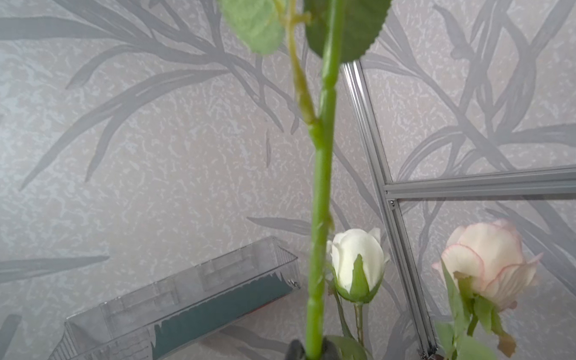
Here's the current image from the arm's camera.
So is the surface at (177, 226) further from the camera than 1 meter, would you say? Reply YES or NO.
NO
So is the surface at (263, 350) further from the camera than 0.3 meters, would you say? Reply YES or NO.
YES
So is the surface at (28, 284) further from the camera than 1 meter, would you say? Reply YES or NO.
NO
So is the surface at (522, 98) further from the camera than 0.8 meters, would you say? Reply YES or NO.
NO
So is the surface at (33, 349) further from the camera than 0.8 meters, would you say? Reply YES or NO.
NO
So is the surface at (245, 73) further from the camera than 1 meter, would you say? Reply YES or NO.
NO
